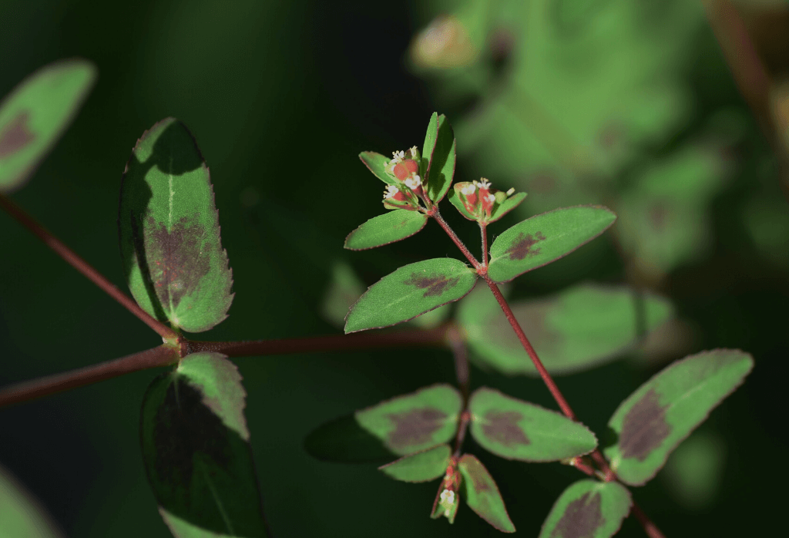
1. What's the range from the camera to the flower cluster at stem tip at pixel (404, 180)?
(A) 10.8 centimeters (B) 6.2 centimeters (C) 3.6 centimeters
(B)
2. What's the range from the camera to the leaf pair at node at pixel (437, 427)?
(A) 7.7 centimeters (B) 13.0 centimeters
(A)
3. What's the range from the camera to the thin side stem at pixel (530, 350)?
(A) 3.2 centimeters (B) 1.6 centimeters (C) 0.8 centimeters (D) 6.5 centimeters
(D)
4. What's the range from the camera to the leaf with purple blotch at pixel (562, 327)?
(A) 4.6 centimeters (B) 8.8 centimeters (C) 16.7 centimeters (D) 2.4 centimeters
(B)
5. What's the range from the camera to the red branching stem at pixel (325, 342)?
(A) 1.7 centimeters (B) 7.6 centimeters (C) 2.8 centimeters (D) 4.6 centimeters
(B)
